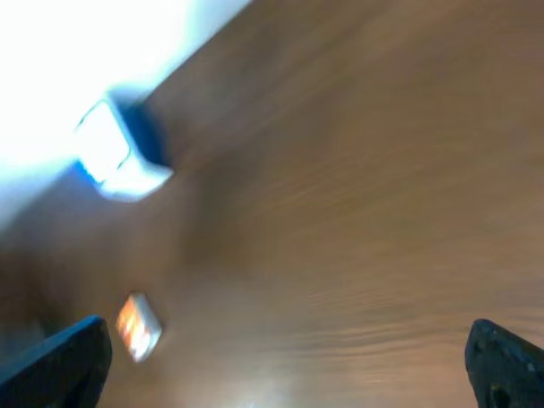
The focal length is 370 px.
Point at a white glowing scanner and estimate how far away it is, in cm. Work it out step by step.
Position in the image: (125, 163)
Endpoints: (94, 106), (148, 194)
Size in pixels = √((148 − 94)² + (194 − 106)²) = 103 px
True size ≈ 14.3 cm
Distance from the camera = focal length × true size ÷ size in pixels = 370 × 14.3 ÷ 103 = 51.4 cm
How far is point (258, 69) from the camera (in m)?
0.440
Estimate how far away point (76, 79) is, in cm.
48.6
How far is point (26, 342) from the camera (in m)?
0.825
